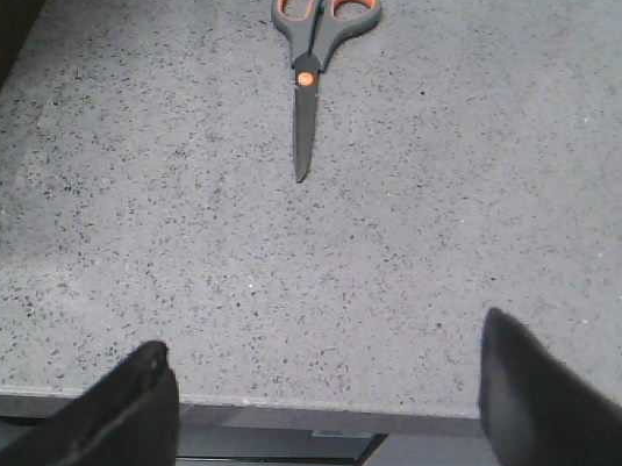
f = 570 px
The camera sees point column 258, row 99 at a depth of 37 centimetres.
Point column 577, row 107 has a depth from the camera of 39 centimetres.
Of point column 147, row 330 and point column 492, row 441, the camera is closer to point column 492, row 441.
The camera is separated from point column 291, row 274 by 30 centimetres.
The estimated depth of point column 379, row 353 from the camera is 28 centimetres.
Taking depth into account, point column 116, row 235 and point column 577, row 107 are 31 centimetres apart.
